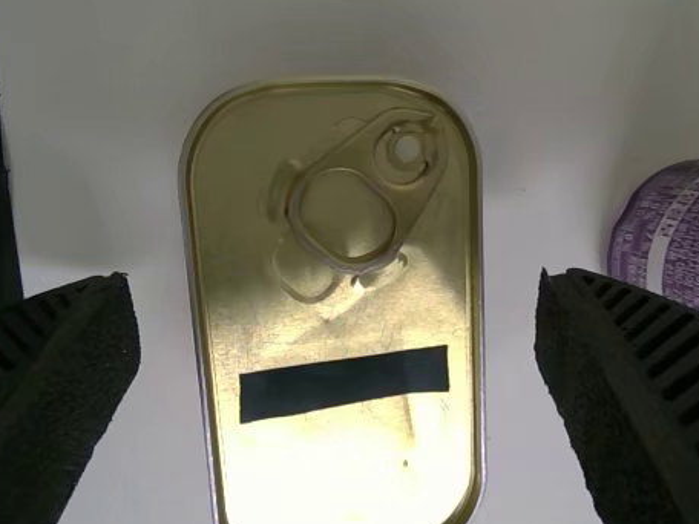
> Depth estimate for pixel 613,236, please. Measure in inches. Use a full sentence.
Relative to the camera, pixel 613,236 sits at a depth of 6.9 in.
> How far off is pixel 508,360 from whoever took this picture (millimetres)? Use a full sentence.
In camera coordinates, pixel 508,360 has a depth of 173 mm.
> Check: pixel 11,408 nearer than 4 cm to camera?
no
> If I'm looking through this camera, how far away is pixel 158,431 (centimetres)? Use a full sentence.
Pixel 158,431 sits 15.9 cm from the camera.
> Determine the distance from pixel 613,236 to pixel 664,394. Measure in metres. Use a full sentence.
The 3D distance between pixel 613,236 and pixel 664,394 comes to 0.106 m.
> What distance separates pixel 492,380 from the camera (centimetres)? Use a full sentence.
Along the camera's viewing axis, pixel 492,380 is 17.4 cm out.
